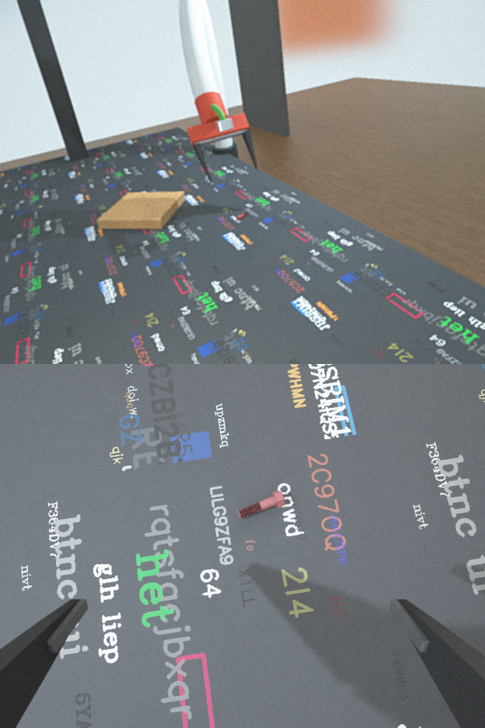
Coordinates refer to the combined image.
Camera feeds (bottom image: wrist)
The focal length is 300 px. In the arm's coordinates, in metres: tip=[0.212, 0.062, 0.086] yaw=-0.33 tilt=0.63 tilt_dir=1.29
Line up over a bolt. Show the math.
Bolt: at (264, 504)
Going straight down, the gripper lands at: (244, 601)
Offset right in the picture ≈ 0.012 m
Offset up in the picture ≈ 0.059 m
Picture right, in the arm's axes = (cos(yaw), sin(yaw)) = (cos(-0.33), sin(-0.33)) = (0.946, -0.324)
Picture up, in the arm's axes = (-sin(yaw), cos(yaw)) = (0.324, 0.946)
Move = offset right * picture right + offset up * picture up = 0.012 * (0.946, -0.324) + 0.059 * (0.324, 0.946) = (0.030, 0.052) m
Target = tip + move = (0.212, 0.062) + (0.030, 0.052) = (0.242, 0.114) m
Length of the move = sqrt(0.030^2 + 0.052^2) = 0.060 m
Lined up before moving (within 0.02 m)? 0.060 >= 0.02, so no
